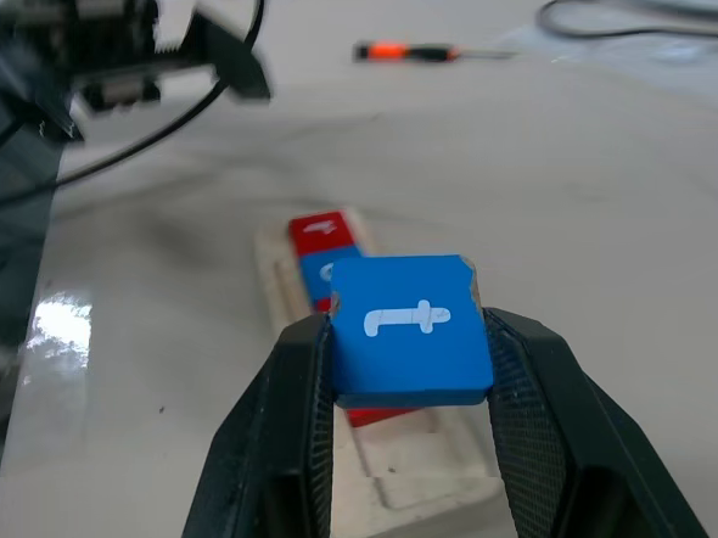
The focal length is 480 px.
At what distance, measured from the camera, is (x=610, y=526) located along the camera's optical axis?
0.193 feet

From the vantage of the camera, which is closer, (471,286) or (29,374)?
(471,286)

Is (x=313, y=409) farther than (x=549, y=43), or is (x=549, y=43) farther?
(x=549, y=43)

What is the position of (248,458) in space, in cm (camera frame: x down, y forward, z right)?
(2.4, 6.1, -1.4)

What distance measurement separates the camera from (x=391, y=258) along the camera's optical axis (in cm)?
10.2

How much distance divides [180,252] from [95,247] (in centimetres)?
5.0

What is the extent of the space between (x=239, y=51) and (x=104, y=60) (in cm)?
6.8

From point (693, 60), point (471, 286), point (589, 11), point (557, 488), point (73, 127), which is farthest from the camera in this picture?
point (589, 11)

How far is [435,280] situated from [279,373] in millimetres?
40

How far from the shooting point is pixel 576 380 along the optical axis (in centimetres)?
6.9

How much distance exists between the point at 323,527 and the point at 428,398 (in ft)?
0.10

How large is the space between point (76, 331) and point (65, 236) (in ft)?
0.25

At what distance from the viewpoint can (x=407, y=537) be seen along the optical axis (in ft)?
0.50

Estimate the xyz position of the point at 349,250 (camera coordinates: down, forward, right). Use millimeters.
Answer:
(-9, 233, -4)

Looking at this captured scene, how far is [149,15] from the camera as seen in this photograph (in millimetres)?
222

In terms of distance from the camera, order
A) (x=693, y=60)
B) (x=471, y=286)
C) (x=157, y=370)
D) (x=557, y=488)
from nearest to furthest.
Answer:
1. (x=557, y=488)
2. (x=471, y=286)
3. (x=157, y=370)
4. (x=693, y=60)

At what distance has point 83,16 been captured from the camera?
0.668 ft

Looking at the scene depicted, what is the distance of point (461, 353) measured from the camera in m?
0.09

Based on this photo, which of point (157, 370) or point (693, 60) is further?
point (693, 60)

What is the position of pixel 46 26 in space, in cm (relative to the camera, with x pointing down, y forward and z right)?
(-10.0, 19.8, -12.9)

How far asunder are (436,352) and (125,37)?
0.22 meters

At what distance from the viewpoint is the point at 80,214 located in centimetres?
28.4

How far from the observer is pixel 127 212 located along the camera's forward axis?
0.28m
